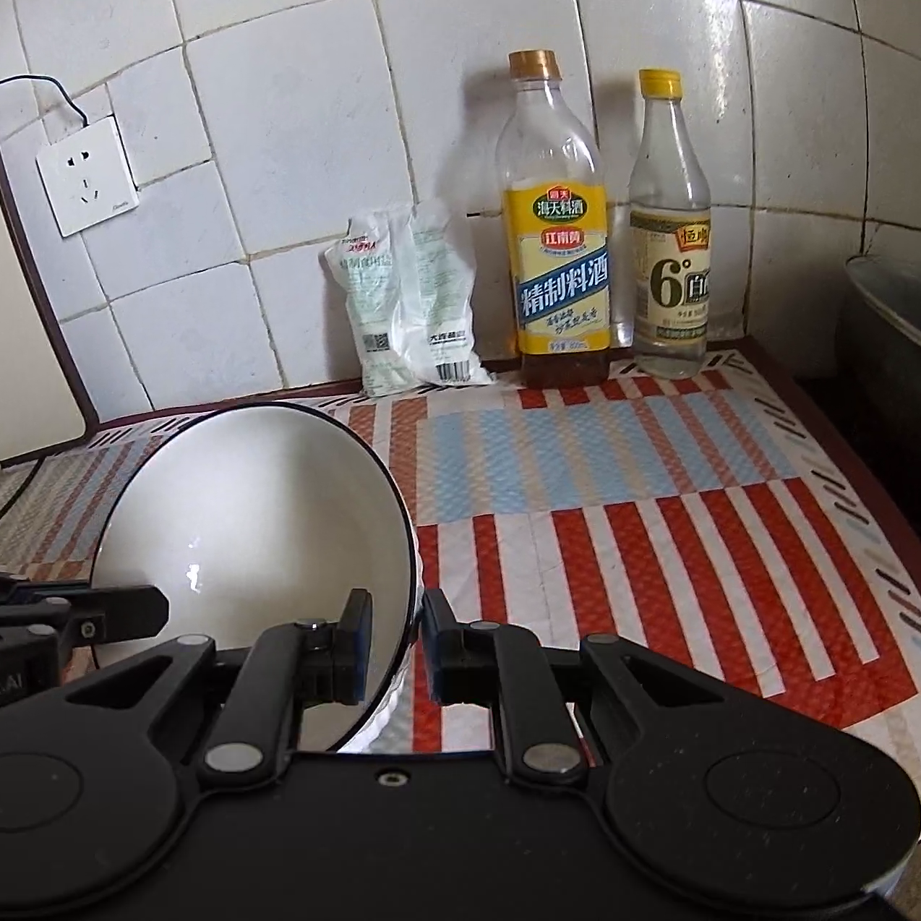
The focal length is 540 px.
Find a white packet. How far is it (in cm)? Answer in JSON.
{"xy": [405, 266], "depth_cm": 40.5}
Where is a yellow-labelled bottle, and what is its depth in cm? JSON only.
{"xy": [545, 152], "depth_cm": 31.2}
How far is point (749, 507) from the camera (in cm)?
28.0
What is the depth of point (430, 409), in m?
0.420
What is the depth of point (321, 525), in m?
0.170
